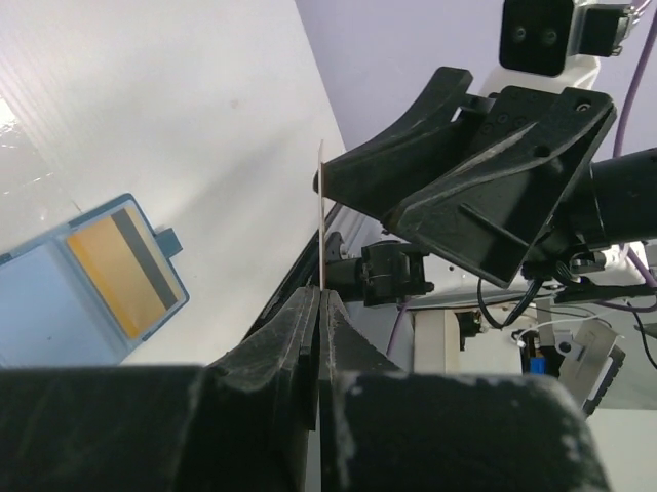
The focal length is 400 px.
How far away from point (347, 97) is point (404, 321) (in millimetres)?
498

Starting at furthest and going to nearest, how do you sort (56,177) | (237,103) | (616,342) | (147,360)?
1. (616,342)
2. (237,103)
3. (147,360)
4. (56,177)

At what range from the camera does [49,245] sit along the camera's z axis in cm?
25.1

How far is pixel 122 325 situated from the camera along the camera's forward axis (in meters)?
0.288

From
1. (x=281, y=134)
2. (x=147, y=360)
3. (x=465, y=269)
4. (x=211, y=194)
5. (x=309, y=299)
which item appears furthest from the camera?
(x=281, y=134)

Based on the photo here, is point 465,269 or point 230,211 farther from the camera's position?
point 230,211

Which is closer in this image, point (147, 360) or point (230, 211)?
point (147, 360)

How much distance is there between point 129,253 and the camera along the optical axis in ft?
0.985

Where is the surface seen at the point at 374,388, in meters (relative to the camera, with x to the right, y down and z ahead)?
(0.003, 0.011, 0.032)

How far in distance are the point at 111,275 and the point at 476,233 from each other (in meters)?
0.247

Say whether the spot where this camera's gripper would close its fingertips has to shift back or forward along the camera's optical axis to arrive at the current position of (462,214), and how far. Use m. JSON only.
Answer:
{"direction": "forward", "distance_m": 0.027}

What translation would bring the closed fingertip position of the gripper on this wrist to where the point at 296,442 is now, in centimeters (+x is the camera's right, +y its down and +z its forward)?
(-0.3, 2.1, -7.3)

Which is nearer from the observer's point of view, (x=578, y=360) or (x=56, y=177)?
(x=56, y=177)

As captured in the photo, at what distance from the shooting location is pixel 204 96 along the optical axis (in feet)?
1.341

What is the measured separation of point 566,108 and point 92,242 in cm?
29.7

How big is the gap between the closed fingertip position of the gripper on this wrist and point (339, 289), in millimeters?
391

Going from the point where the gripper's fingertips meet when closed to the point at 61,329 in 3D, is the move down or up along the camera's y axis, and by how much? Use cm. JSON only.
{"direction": "down", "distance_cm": 3.4}

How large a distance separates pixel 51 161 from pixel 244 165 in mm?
214

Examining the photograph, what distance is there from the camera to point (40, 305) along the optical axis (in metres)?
0.240

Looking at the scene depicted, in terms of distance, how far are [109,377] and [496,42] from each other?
0.723 m

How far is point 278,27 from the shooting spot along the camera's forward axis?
57.1cm

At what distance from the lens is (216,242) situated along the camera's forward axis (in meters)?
0.397

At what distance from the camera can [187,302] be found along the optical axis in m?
0.354

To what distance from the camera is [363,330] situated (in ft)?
2.296

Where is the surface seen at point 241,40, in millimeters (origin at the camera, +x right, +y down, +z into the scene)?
(-110, -254, 482)

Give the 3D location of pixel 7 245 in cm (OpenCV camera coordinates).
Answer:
(-19.3, -0.3, 23.5)

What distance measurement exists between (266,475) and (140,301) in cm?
27.6
